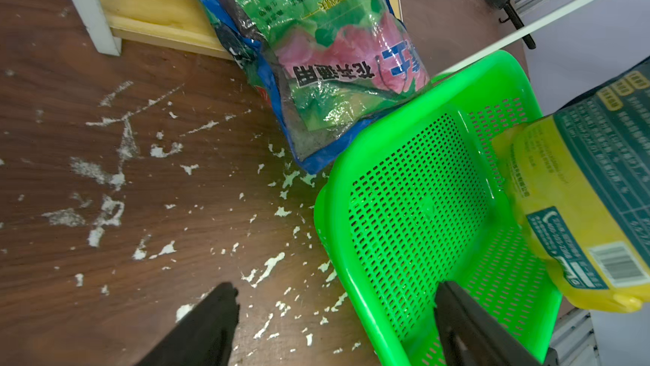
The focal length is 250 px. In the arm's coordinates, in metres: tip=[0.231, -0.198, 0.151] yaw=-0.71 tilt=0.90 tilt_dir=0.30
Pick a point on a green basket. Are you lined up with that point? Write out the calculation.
Green basket: at (416, 224)
Going straight down, the gripper lands at: (239, 256)
Offset right in the picture ≈ 0.214 m
Offset up in the picture ≈ 0.022 m
Picture right, in the arm's axes = (cos(yaw), sin(yaw)) = (cos(-0.71), sin(-0.71)) = (0.758, -0.652)
Picture up, in the arm's axes = (-sin(yaw), cos(yaw)) = (0.652, 0.758)
Move = offset right * picture right + offset up * picture up = 0.214 * (0.758, -0.652) + 0.022 * (0.652, 0.758) = (0.177, -0.123) m
Target = tip + move = (0.231, -0.198) + (0.177, -0.123) = (0.408, -0.321) m
Length of the move = sqrt(0.177^2 + (-0.123)^2) = 0.216 m
Lined up (within 0.02 m)? 0.216 >= 0.02, so no
